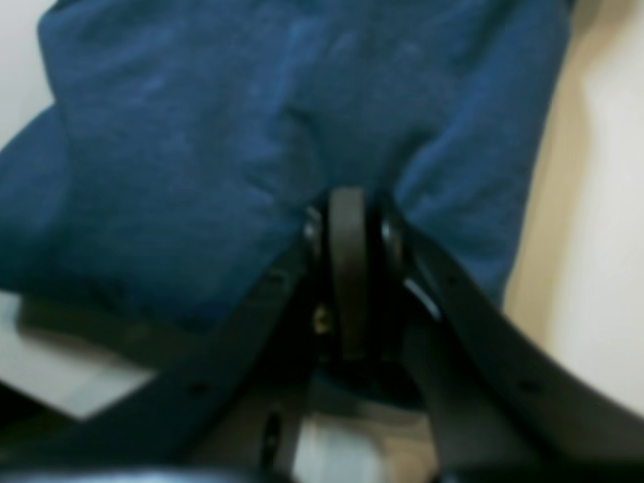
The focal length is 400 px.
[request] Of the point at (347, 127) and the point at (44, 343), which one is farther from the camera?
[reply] the point at (44, 343)
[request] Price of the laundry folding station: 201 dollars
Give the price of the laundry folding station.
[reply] 201 dollars
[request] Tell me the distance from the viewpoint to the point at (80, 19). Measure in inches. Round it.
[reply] 6 inches
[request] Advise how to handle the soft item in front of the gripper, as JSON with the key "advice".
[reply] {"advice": "Pinch a fold gently and lift slowly so it doesn't snag or slip."}
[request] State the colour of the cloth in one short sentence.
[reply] The cloth is dark blue.
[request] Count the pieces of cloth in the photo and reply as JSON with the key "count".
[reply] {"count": 1}
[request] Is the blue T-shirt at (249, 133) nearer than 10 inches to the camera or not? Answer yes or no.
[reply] yes
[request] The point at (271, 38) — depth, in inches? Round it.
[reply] 5 inches
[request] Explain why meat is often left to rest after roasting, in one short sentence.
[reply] Resting helps the meat hold on to its juices when it is cut.
